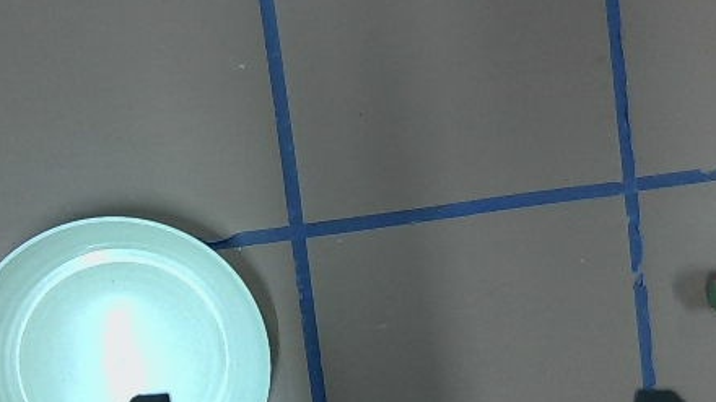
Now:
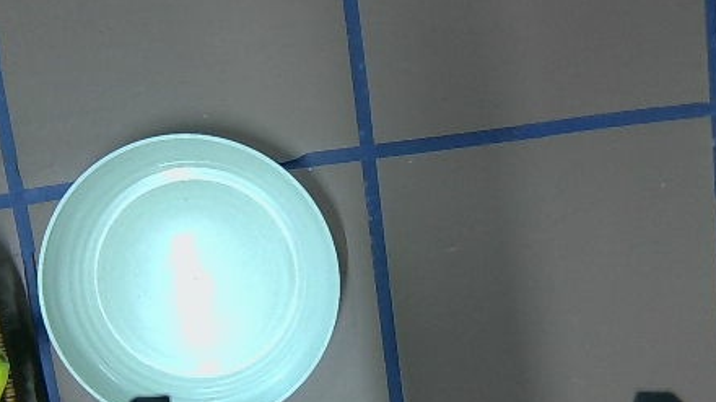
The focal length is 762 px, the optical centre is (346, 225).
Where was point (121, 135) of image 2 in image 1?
[46, 217]
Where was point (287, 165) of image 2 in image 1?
[215, 245]
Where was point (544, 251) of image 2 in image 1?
[471, 326]
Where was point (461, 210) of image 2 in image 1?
[389, 287]
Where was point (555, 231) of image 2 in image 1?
[481, 307]
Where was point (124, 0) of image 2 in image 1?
[51, 83]
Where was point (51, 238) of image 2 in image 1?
out of view
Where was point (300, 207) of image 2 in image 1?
[229, 288]
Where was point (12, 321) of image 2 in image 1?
out of view
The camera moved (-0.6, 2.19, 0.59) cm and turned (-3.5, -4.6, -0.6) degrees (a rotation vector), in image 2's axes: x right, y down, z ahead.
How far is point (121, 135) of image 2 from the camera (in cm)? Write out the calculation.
Same point in image 1: (46, 217)
Lens distortion: small
Without the rotation = (46, 217) rotated by (3.5, 4.6, 0.6) degrees = (114, 168)
Parallax in y = 168 - 135 = 33 px
Pixels from centre = 168 - 225 = -57 px
Depth = (focal length · move down - pixels from centre · move ahead) / parallax = (762 · 2.19 - (-57) · 0.59) / 33 = (1668.78 - (-33.63)) / 33 = 1702.41 / 33 = 51.6 cm
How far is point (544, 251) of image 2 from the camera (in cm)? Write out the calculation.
Same point in image 1: (471, 326)
Lens distortion: small
Without the rotation = (471, 326) rotated by (3.5, 4.6, 0.6) degrees = (533, 282)
Parallax in y = 282 - 251 = 31 px
Pixels from centre = 282 - 225 = 57 px
Depth = (focal length · move down - pixels from centre · move ahead) / parallax = (762 · 2.19 - 57 · 0.59) / 31 = (1668.78 - 33.63) / 31 = 1635.15 / 31 = 52.7 cm
